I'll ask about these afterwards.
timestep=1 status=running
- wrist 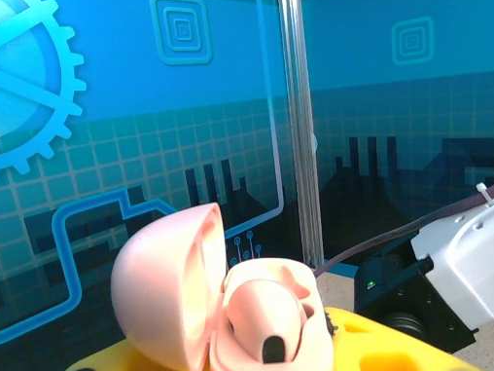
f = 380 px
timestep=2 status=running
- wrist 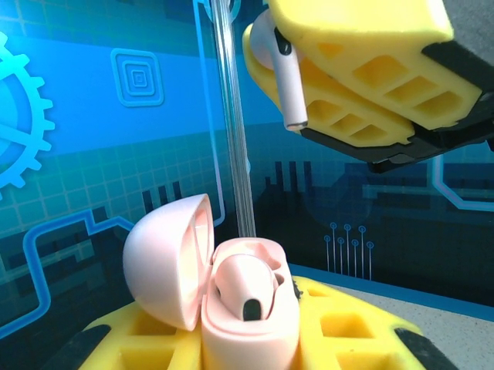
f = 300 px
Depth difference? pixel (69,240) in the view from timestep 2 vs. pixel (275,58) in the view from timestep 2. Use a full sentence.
The offset in depth of pixel (69,240) in the view from timestep 2 relative to pixel (275,58) in the view from timestep 2 is 46.7 centimetres.
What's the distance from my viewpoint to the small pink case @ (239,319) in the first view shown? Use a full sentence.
The small pink case @ (239,319) in the first view shown lies at roughly 6.5 centimetres from the camera.
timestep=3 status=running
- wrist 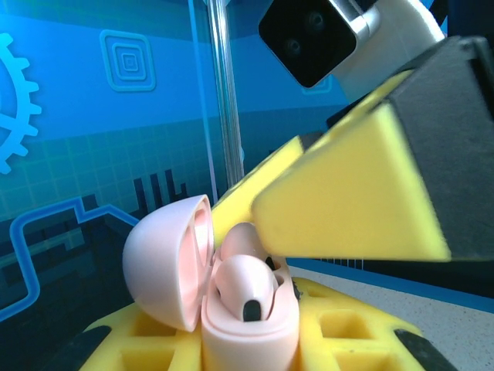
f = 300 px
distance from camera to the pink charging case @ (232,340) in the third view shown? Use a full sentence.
Seen from the camera, the pink charging case @ (232,340) in the third view shown lies at a depth of 5.3 centimetres.
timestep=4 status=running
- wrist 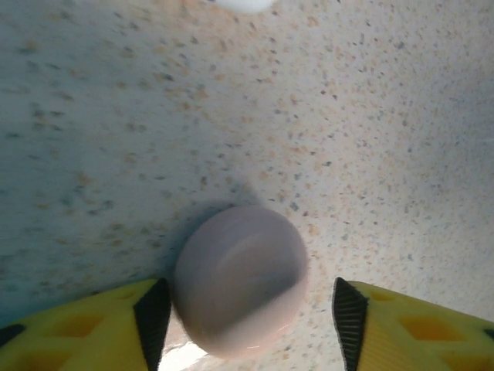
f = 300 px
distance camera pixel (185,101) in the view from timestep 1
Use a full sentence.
From where the picture was taken, pixel (185,101) in the view from timestep 1 is about 67.9 centimetres away.
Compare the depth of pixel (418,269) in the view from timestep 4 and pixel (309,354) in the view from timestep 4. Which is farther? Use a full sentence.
Given pixel (418,269) in the view from timestep 4 and pixel (309,354) in the view from timestep 4, the farther one from the lens is pixel (418,269) in the view from timestep 4.
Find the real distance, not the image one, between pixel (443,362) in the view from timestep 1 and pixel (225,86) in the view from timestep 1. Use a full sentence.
The vector from pixel (443,362) in the view from timestep 1 to pixel (225,86) in the view from timestep 1 has a length of 71.7 centimetres.
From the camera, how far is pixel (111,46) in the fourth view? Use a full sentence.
Seen from the camera, pixel (111,46) in the fourth view lies at a depth of 8.3 centimetres.
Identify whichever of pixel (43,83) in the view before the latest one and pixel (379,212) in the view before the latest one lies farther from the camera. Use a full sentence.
Between pixel (43,83) in the view before the latest one and pixel (379,212) in the view before the latest one, the greater distance from the camera belongs to pixel (43,83) in the view before the latest one.
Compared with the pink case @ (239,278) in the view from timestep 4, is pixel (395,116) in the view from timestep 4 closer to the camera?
no
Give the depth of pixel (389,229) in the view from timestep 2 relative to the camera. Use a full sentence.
The distance between the camera and pixel (389,229) in the view from timestep 2 comes out to 70.0 centimetres.
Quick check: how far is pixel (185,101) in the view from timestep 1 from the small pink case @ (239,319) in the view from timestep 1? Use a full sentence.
The small pink case @ (239,319) in the view from timestep 1 lies at a distance from pixel (185,101) in the view from timestep 1 of about 64.6 centimetres.
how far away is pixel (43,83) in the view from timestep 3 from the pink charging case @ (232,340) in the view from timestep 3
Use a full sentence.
The vector from the pink charging case @ (232,340) in the view from timestep 3 to pixel (43,83) in the view from timestep 3 has a length of 58.9 centimetres.
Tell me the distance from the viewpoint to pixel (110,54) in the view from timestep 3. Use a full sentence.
Along the camera's viewing axis, pixel (110,54) in the view from timestep 3 is 58.4 centimetres out.
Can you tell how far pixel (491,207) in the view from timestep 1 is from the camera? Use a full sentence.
Along the camera's viewing axis, pixel (491,207) in the view from timestep 1 is 22.4 centimetres out.
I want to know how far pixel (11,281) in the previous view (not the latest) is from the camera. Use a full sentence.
The distance between the lens and pixel (11,281) in the previous view (not the latest) is 47.4 centimetres.
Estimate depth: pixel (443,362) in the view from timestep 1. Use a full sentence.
Pixel (443,362) in the view from timestep 1 lies at roughly 6.3 centimetres from the camera.
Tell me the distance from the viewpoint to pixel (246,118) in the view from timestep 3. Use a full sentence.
Along the camera's viewing axis, pixel (246,118) in the view from timestep 3 is 84.1 centimetres out.
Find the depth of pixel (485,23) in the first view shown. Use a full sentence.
Pixel (485,23) in the first view shown appears at a camera distance of 59.0 centimetres.
